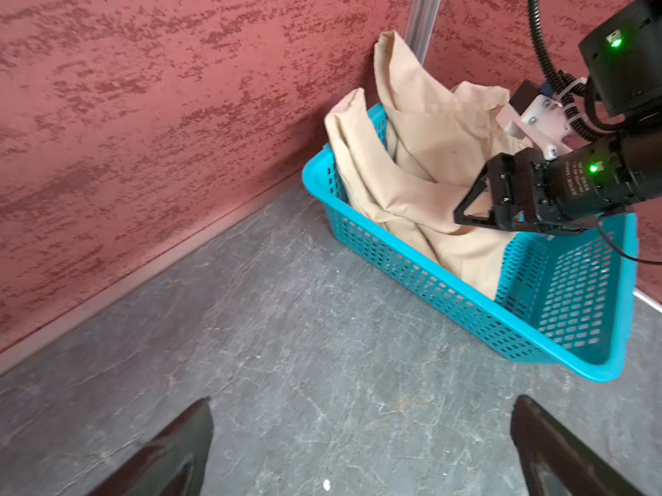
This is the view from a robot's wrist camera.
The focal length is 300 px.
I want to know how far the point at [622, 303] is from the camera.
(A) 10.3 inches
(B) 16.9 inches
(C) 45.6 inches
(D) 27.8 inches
A
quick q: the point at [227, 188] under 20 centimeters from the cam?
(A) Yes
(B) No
B
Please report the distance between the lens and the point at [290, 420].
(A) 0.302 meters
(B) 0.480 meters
A
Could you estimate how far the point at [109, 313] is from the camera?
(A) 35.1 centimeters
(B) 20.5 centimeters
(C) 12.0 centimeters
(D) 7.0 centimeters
A
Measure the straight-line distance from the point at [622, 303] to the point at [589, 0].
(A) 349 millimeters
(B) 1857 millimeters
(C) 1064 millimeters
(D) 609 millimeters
A
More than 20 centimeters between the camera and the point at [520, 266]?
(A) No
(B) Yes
B
